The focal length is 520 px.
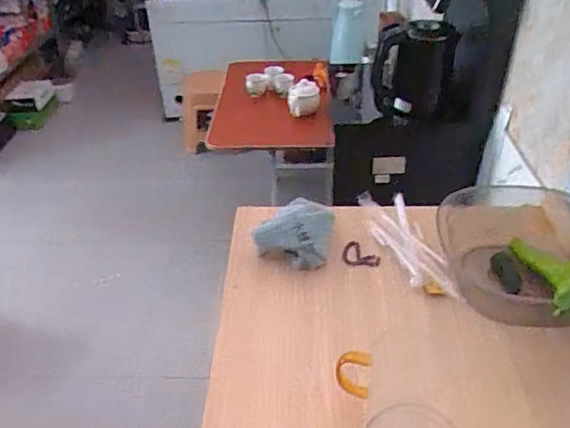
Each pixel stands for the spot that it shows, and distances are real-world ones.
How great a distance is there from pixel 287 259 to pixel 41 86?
2203mm

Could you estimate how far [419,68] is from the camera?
1.23m

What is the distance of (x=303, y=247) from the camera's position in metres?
0.70

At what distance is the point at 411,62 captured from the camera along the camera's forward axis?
3.976 feet

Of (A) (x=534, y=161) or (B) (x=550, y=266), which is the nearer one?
(B) (x=550, y=266)

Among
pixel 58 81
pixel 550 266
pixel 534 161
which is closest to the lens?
pixel 550 266

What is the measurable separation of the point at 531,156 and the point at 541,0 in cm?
28.4

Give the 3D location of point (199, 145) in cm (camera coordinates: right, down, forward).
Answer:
(-40.1, -32.2, 242.3)

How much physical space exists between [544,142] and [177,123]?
1995mm

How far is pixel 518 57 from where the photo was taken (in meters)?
1.01

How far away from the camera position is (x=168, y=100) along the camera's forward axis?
8.401 ft

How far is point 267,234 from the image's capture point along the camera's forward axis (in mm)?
702

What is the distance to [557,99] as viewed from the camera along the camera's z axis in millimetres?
865

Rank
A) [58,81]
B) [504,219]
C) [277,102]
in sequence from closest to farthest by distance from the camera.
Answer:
[504,219] → [277,102] → [58,81]

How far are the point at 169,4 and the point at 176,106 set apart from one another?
1.719 feet

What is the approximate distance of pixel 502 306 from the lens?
64.1 centimetres

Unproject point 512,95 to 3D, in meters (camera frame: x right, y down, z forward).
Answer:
(0.450, -0.233, 1.019)

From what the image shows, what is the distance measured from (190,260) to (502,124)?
4.449 feet

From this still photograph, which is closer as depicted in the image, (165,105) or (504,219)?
(504,219)

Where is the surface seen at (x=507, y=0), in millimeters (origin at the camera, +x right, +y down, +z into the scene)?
(445, -428, 1035)

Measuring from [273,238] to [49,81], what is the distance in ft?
7.21

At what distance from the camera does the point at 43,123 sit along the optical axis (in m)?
2.35
